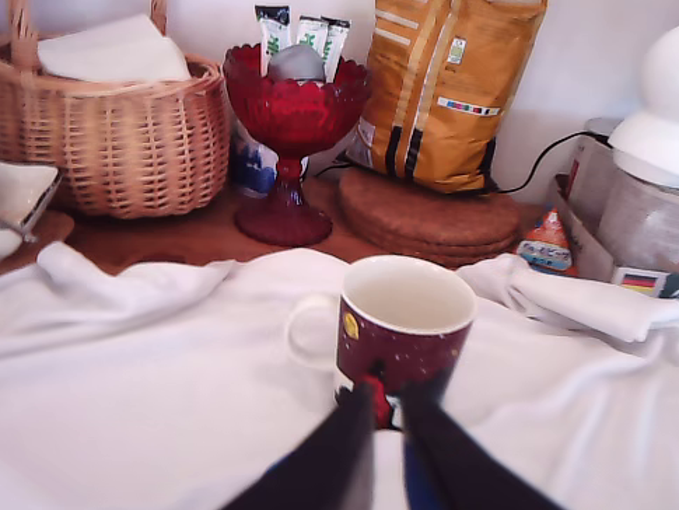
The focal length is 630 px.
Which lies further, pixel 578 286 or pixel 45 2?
pixel 45 2

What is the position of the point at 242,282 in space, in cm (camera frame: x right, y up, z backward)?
(-7.2, -2.1, -47.8)

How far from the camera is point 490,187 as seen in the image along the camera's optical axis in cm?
64.0

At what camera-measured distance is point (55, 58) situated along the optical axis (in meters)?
0.510

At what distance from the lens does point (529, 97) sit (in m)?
0.689

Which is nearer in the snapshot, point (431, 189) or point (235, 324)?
point (235, 324)

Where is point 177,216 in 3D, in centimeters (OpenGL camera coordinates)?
(-14.9, 3.5, -58.8)

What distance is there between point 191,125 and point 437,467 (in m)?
0.483

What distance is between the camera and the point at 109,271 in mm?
490

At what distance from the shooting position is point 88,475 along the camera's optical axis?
0.322 metres

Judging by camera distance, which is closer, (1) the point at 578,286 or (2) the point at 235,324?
(2) the point at 235,324

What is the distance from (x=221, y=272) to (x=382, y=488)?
0.204 metres

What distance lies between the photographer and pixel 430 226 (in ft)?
1.889

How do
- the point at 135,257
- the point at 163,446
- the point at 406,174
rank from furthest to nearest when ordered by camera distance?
the point at 406,174 → the point at 135,257 → the point at 163,446

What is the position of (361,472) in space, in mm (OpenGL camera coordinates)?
(4, -37, -109)

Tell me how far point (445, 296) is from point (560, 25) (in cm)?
40.7

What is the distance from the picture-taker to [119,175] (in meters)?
0.517

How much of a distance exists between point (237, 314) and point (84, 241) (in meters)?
0.166

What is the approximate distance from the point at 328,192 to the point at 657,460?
413 mm

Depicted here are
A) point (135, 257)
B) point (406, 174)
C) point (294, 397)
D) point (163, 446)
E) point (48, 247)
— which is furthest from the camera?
point (406, 174)

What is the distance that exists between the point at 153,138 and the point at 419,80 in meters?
0.242

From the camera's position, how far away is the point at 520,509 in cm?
8.1

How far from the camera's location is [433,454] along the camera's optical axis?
0.316 ft
